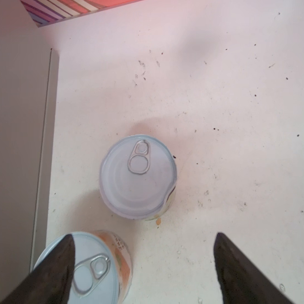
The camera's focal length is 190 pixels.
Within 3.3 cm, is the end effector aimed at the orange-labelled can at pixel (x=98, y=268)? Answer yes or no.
No

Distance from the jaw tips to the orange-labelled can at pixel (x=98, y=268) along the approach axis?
0.028 m

